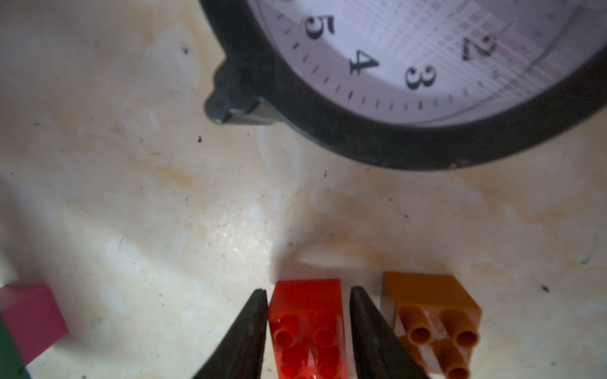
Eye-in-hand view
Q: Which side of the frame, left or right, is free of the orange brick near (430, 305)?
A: left
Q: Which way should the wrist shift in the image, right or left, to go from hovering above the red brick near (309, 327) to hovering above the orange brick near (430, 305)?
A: right
